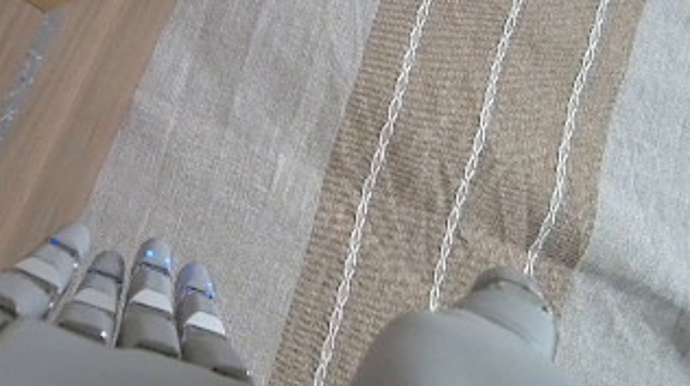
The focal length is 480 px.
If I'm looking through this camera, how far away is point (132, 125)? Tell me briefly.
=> The distance between the lens and point (132, 125) is 0.512 meters.
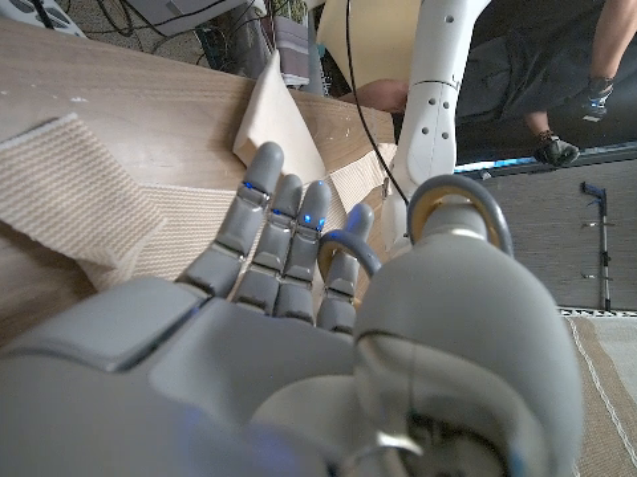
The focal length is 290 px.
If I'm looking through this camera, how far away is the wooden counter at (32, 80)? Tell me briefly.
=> The distance between the lens and the wooden counter at (32, 80) is 0.179 meters.
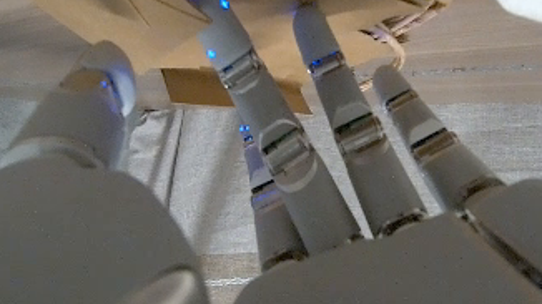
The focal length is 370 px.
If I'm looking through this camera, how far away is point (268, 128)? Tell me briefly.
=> The distance between the lens and point (268, 128) is 0.111 meters.
